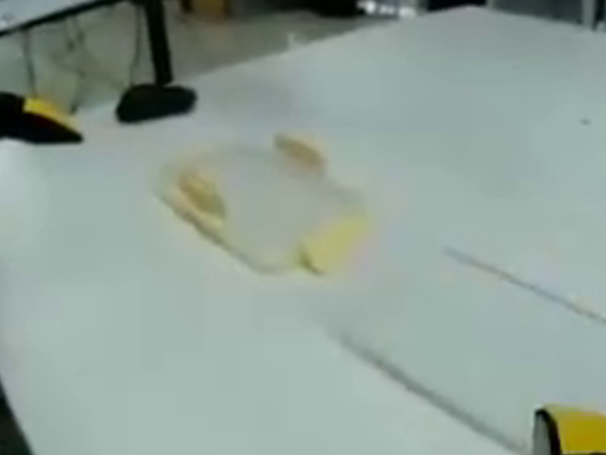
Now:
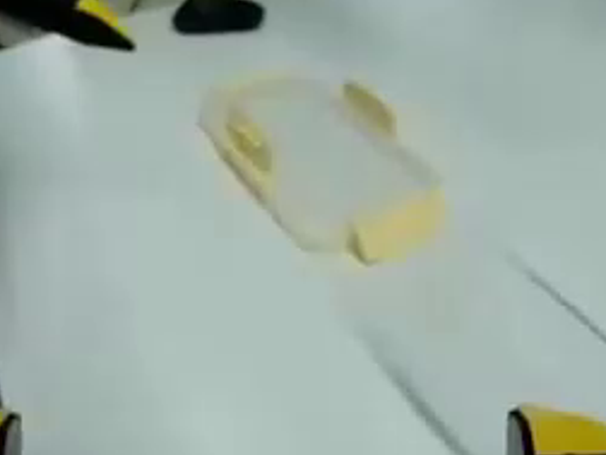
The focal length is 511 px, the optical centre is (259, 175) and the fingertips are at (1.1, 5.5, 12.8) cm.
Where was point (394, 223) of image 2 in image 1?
[333, 238]
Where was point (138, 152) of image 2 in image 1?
[105, 223]
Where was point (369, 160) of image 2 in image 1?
[307, 195]
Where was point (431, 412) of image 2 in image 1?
[403, 374]
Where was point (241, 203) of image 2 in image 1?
[200, 248]
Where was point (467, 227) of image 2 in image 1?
[401, 232]
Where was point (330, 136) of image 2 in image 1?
[272, 182]
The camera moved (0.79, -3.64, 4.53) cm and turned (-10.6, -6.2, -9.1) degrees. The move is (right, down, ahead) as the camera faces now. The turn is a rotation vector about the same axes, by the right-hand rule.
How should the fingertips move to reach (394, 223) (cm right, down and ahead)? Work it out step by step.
In image 1: (333, 238)
Lens distortion: small
With the camera's turn undone = (333, 238) rotated by (10.6, 6.2, 9.1) degrees = (386, 159)
Shift in y = 159 - 223 = -64 px
Pixels from centre = 159 - 175 = -16 px
Depth = (focal length * move down - pixels from centre * move ahead) / shift = (511 * (-3.64) - (-16) * 4.53) / (-64) = (-1860.04 - (-72.48)) / (-64) = -1787.56 / (-64) = 27.9 cm
Right of the camera: about 7.6 cm
Down from the camera: about 2.7 cm
Offset = (right, down, depth) - fingertips = (7.6, 2.7, 27.9) - (1.1, 5.5, 12.8) = (6.5, -2.8, 15.1) cm
Between the fingers? no
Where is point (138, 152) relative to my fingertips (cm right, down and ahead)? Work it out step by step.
In image 1: (105, 223)
Lens distortion: small
With the camera's turn undone = (105, 223) rotated by (10.6, 6.2, 9.1) degrees = (165, 108)
Shift in y = 108 - 152 = -44 px
Pixels from centre = 108 - 175 = -67 px
Depth = (focal length * move down - pixels from centre * move ahead) / shift = (511 * (-3.64) - (-67) * 4.53) / (-44) = (-1860.04 - (-303.51)) / (-44) = -1556.53 / (-44) = 35.4 cm
Right of the camera: about -8.6 cm
Down from the camera: about -1.6 cm
Offset = (right, down, depth) - fingertips = (-8.6, -1.6, 35.4) - (1.1, 5.5, 12.8) = (-9.7, -7.1, 22.6) cm
Between the fingers? no
